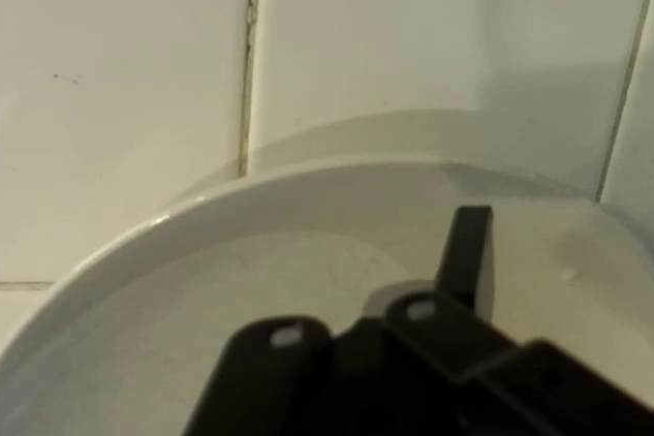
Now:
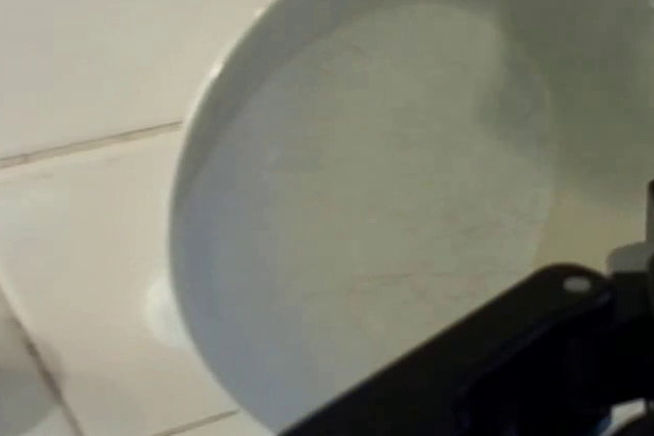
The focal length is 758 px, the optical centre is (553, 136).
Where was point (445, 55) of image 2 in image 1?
[340, 280]
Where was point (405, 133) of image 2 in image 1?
hidden
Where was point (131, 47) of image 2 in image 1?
[13, 204]
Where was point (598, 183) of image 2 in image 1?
hidden
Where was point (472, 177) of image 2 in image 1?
hidden
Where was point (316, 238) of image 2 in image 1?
[149, 427]
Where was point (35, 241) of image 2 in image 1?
out of view
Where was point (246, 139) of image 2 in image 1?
[98, 330]
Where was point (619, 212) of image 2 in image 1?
out of view
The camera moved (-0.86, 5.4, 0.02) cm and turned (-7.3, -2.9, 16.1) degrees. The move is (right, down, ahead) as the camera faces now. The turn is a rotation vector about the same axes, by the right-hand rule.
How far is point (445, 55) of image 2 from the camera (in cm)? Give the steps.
Same point in image 1: (340, 280)
Lens distortion: small
Corrected for the turn = (340, 280) rotated by (7.3, 2.9, -16.1) degrees = (418, 228)
Shift in y = 228 - 55 = 173 px
Pixels from centre = 228 - 136 = 92 px
Depth = (focal length * move down - pixels from centre * move ahead) / shift = (758 * 5.4 - 92 * 0.02) / 173 = (4093.2 - 1.84) / 173 = 4091.36 / 173 = 23.6 cm
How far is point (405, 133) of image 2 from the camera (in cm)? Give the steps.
Same point in image 1: hidden, so can't triangulate
Depth ≈ 24.4 cm
